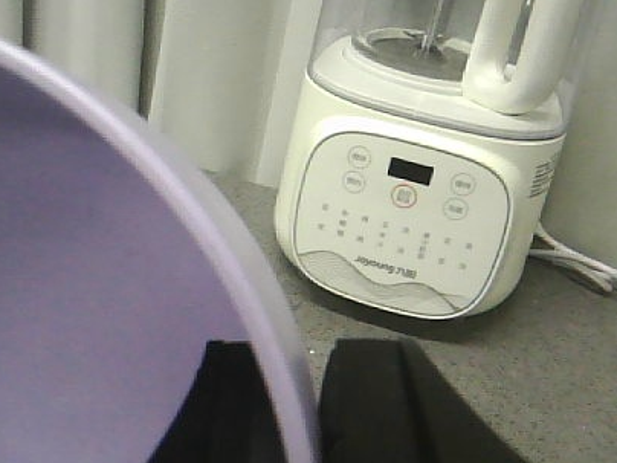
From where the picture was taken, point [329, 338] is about fifty-six centimetres away.
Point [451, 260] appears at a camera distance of fifty-three centimetres.
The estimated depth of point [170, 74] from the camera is seventy-three centimetres.
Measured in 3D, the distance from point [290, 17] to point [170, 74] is thirteen centimetres.
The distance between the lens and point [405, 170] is fifty-one centimetres.
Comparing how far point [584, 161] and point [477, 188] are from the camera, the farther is point [584, 161].
